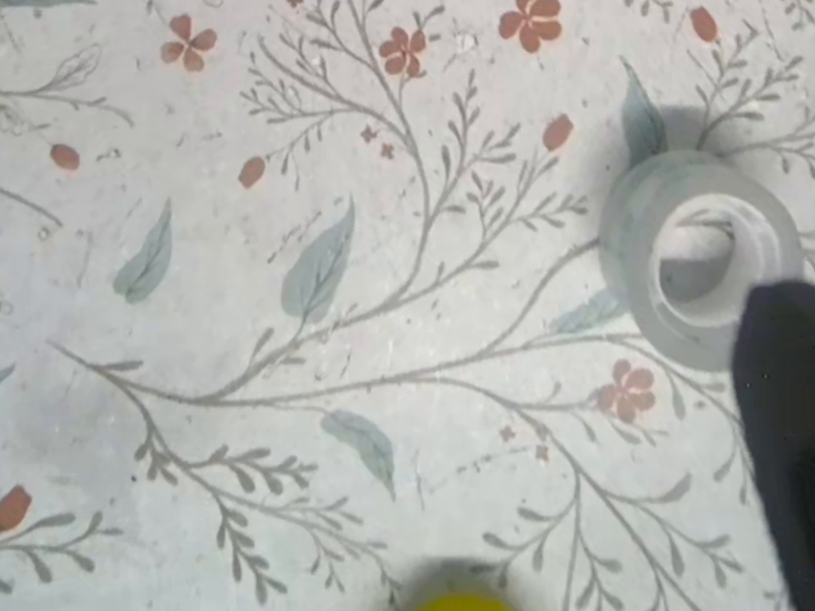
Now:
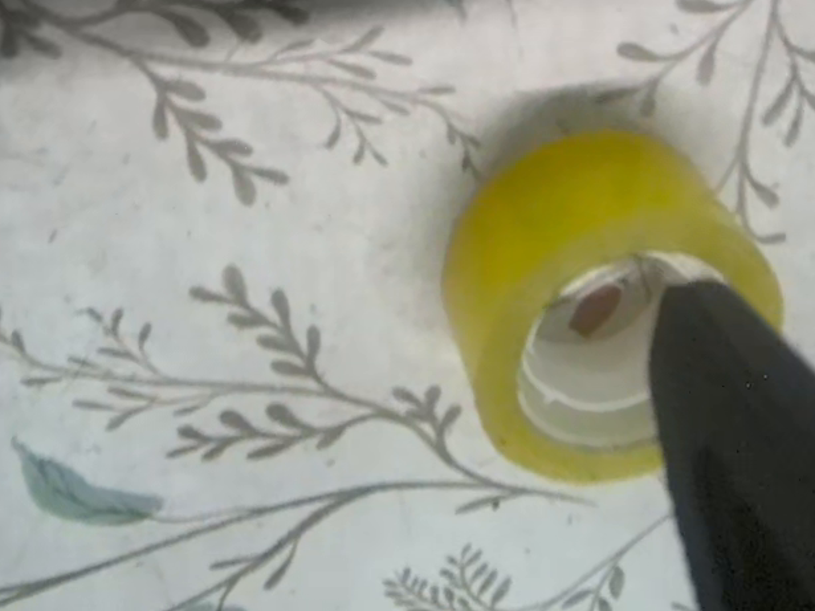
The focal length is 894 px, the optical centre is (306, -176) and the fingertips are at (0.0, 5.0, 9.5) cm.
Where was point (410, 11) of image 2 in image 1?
[364, 489]
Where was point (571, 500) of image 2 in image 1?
out of view
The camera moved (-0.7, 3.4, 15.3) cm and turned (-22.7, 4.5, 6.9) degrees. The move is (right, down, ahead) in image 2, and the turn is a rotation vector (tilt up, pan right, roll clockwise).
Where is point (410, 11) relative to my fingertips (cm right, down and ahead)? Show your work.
Match in image 1: (364, 489)
Lens distortion: small, but non-square pixels can throw off triangulation
Depth ≈ 12.9 cm
Right of the camera ≈ 1.5 cm
Down from the camera ≈ 2.5 cm
From the fingertips = (right, down, depth) - fingertips = (1.5, 2.5, 12.9) - (0.0, 5.0, 9.5) = (1.5, -2.5, 3.4) cm
Would closing now pinch that exact spot? no
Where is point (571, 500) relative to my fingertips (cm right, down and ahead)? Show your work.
Match in image 1: out of view, so can't triangulate
Depth ≈ 16.5 cm
Right of the camera ≈ 4.9 cm
Down from the camera ≈ 11.7 cm
From the fingertips = (right, down, depth) - fingertips = (4.9, 11.7, 16.5) - (0.0, 5.0, 9.5) = (4.9, 6.7, 7.0) cm
Would closing now pinch that exact spot? no
